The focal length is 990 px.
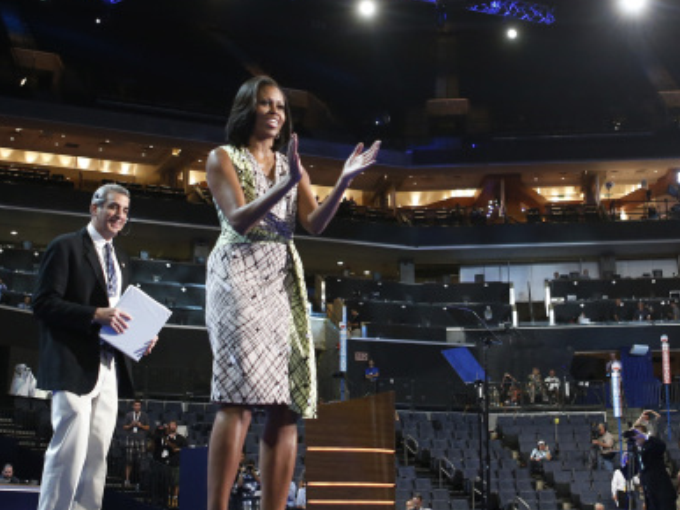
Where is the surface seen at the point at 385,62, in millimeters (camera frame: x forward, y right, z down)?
(39864, 1845, -7796)

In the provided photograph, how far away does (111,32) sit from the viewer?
121ft

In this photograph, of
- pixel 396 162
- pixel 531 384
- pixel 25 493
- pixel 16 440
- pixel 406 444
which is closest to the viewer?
pixel 25 493

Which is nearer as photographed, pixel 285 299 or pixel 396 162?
pixel 285 299

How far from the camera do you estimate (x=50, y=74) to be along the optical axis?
112ft

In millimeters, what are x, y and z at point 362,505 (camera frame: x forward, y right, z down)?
(6186, 145, 1533)

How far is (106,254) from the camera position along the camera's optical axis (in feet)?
16.0

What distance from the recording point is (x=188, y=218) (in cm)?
3246

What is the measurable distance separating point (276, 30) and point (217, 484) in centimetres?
3623

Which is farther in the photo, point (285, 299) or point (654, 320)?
point (654, 320)

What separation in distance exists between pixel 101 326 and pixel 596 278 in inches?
1161

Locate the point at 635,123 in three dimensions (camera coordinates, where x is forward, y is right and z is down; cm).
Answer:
(3669, 1116, -494)

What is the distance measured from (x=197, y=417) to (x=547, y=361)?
36.5 ft

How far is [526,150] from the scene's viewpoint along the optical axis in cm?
3603

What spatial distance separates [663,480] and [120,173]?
29.9 metres

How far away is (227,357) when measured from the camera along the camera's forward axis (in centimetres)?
348

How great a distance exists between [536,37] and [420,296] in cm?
1379

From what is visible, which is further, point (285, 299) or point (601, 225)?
point (601, 225)

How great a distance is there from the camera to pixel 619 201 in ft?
125

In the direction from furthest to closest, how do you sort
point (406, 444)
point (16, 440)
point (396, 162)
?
point (396, 162)
point (406, 444)
point (16, 440)

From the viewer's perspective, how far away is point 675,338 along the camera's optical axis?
29127mm

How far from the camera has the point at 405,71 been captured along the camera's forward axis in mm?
39949

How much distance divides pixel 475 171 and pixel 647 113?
6.97 meters
